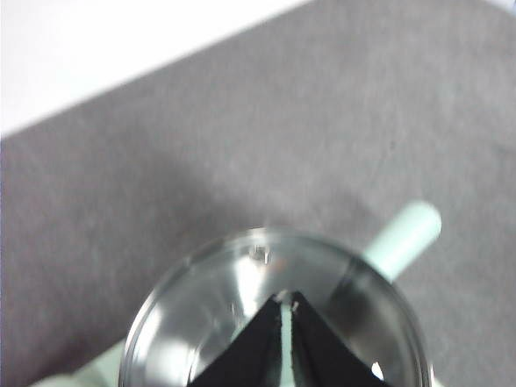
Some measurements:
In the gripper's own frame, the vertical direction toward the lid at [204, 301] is down.
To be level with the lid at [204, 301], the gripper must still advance 98 millimeters.
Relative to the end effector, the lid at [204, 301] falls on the left.
